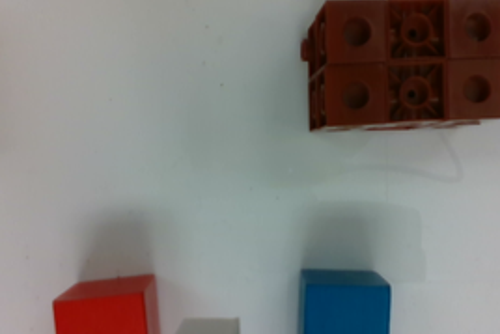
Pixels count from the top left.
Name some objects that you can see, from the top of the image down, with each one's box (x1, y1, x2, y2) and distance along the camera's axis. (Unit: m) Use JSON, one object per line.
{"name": "brown plastic block", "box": [302, 0, 386, 75], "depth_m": 0.176}
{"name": "brown plastic block", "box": [388, 62, 446, 121], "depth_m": 0.181}
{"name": "brown plastic block", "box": [310, 63, 386, 129], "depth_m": 0.177}

